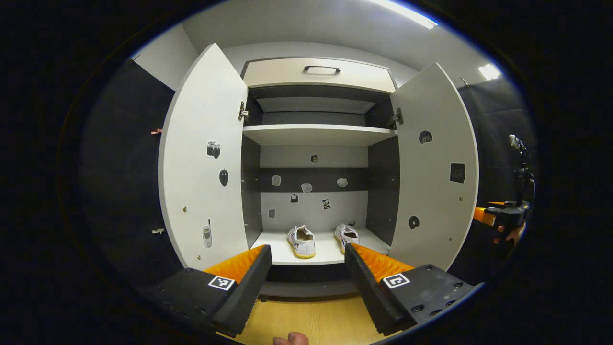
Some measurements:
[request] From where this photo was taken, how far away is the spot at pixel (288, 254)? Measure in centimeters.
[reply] 43.5
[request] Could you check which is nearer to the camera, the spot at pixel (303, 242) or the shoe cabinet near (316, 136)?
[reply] spot at pixel (303, 242)
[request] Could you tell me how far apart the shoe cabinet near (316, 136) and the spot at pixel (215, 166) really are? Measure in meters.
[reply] 0.343
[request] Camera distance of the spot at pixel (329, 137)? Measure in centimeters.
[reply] 51.7
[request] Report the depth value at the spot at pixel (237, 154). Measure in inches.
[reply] 14.4
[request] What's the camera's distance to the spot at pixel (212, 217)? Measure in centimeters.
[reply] 23.7
